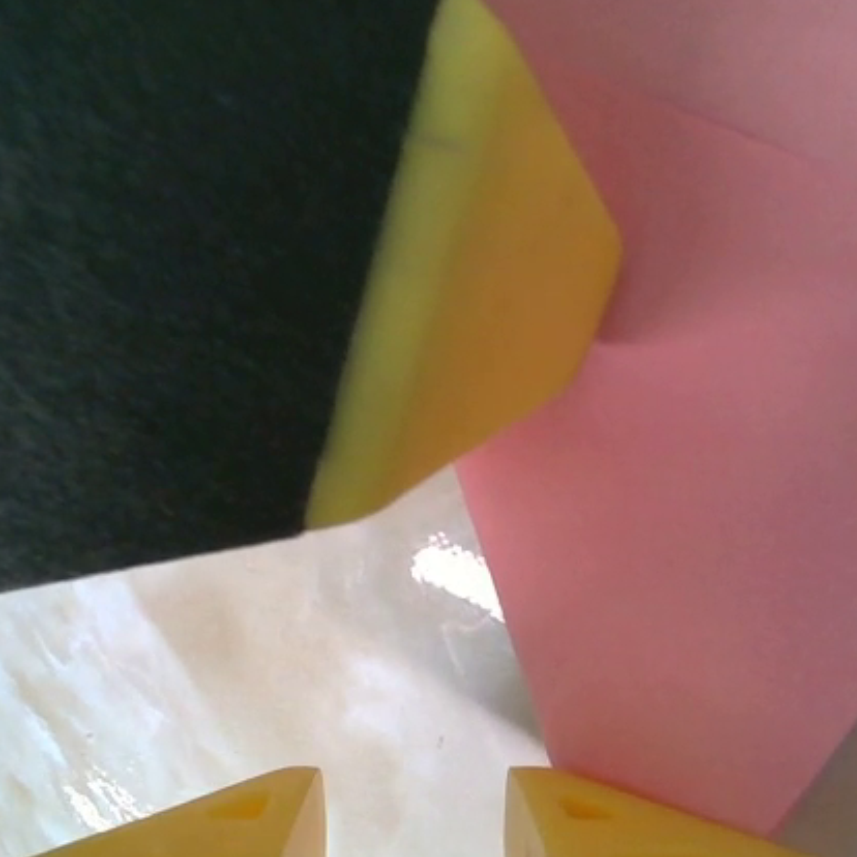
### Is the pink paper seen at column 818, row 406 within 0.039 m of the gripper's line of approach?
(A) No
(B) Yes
(A) No

